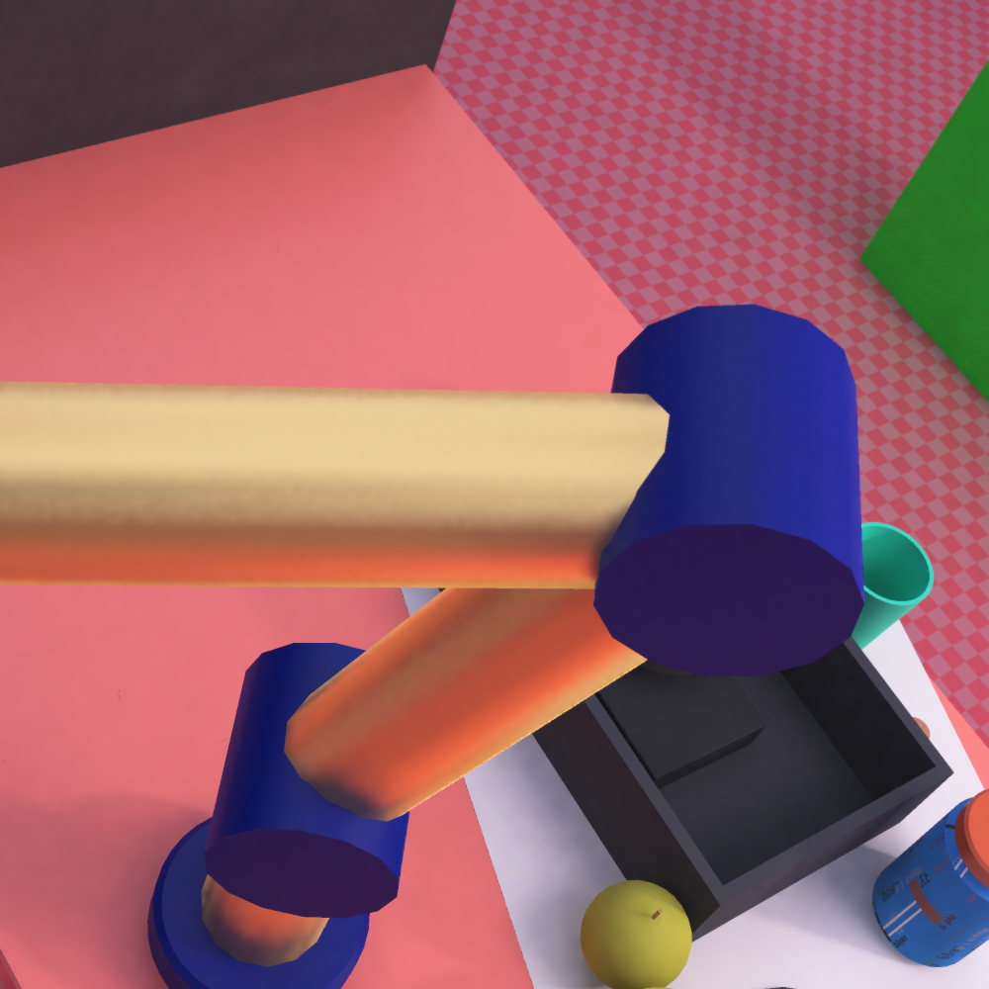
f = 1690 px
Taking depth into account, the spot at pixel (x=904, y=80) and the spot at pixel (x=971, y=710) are 1.2 m apart.
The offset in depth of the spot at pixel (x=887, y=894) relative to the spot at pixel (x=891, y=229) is -1.4 m.
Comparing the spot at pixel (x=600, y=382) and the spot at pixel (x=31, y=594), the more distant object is the spot at pixel (x=600, y=382).
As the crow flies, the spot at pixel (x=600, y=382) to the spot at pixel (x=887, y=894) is 0.4 m.
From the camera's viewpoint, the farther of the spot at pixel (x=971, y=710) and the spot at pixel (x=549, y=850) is the spot at pixel (x=971, y=710).
